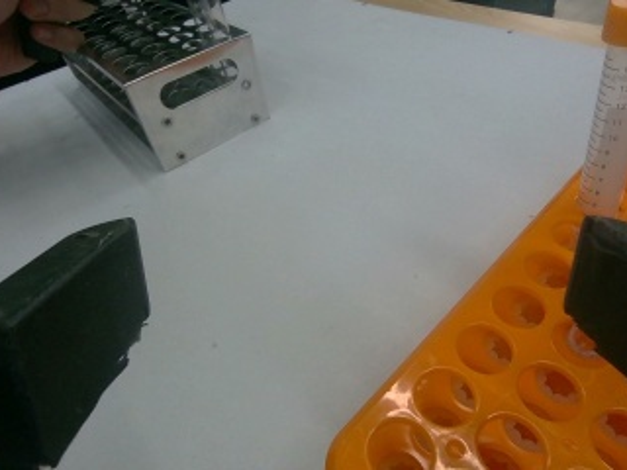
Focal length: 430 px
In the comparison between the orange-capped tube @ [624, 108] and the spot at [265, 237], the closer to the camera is the orange-capped tube @ [624, 108].
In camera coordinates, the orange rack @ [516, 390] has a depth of 13.1 cm.
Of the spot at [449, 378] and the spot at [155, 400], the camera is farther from the spot at [155, 400].
